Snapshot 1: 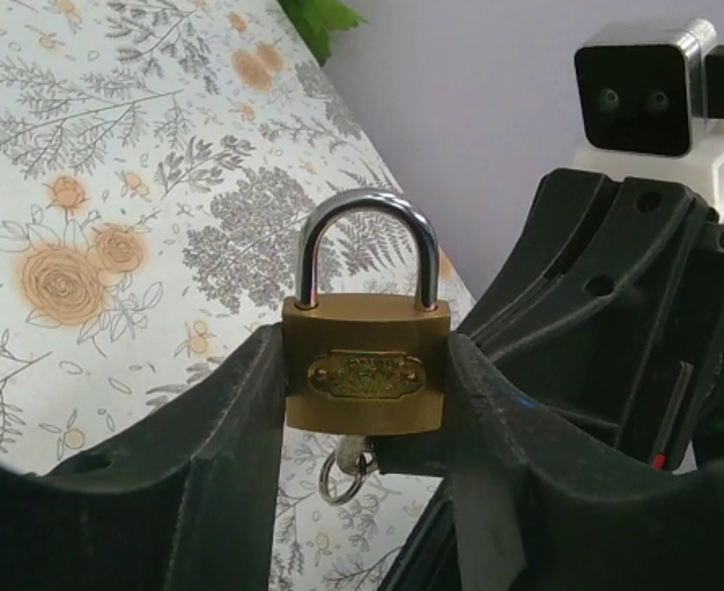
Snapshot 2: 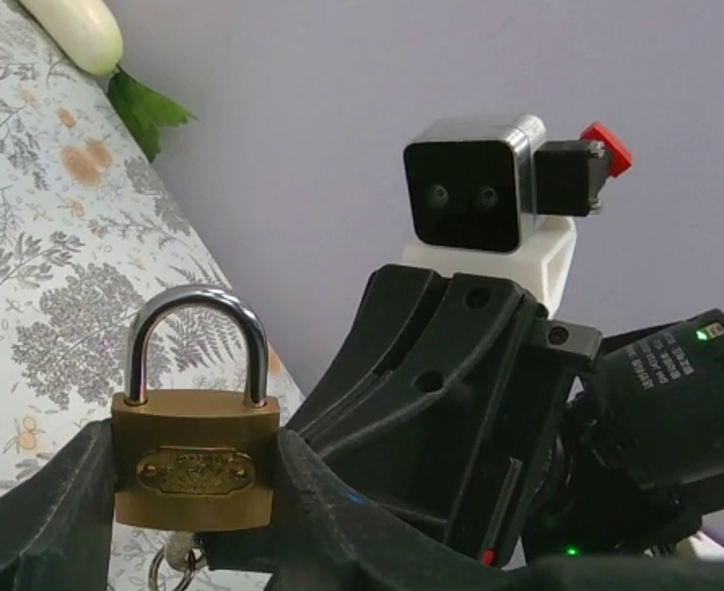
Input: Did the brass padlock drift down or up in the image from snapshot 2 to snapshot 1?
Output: Up
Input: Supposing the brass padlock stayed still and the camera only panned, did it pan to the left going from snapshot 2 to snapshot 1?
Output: Yes
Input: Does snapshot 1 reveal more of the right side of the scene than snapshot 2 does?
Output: No
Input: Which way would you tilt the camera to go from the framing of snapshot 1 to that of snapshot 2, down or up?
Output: Up
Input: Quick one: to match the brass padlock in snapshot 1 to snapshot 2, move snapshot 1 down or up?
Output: Down
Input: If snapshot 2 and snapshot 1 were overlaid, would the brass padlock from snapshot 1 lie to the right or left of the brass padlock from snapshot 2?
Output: Right
